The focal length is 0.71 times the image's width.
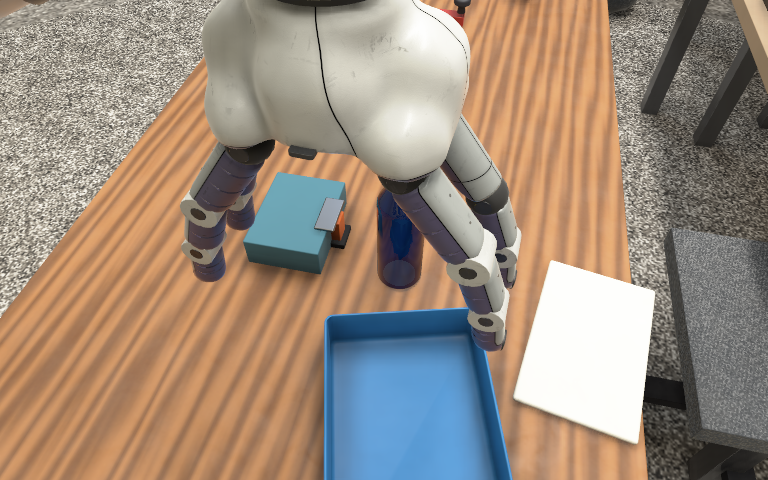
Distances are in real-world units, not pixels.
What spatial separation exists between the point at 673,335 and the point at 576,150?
36.92 inches

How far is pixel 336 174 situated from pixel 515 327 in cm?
37.3

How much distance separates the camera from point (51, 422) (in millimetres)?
624

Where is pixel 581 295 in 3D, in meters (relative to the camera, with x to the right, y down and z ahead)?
(0.259, 0.073, 0.726)

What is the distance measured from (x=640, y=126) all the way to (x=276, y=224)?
6.257ft

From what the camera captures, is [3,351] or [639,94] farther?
[639,94]

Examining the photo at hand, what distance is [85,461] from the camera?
1.955ft

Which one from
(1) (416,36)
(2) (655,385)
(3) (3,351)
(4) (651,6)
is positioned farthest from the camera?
(4) (651,6)

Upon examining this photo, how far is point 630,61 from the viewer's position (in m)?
2.502

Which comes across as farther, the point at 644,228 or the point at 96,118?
the point at 96,118

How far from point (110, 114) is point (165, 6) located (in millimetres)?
893

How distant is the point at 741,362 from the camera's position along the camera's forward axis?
3.438ft

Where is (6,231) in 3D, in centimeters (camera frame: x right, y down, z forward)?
(-125.7, -2.8, 184.1)

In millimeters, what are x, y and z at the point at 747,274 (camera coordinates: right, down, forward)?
(776, 74, 1182)

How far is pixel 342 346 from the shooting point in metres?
0.683

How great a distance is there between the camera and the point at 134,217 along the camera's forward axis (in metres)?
0.826

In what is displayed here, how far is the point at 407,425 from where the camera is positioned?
2.030 ft

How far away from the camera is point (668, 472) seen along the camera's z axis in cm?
134.3

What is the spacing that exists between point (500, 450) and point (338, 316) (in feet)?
0.747

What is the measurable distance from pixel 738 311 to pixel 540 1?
0.788 metres

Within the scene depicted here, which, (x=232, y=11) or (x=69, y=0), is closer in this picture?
(x=232, y=11)

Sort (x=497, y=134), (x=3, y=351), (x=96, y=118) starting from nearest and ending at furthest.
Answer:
(x=3, y=351)
(x=497, y=134)
(x=96, y=118)

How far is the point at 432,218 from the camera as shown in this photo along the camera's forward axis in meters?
0.318
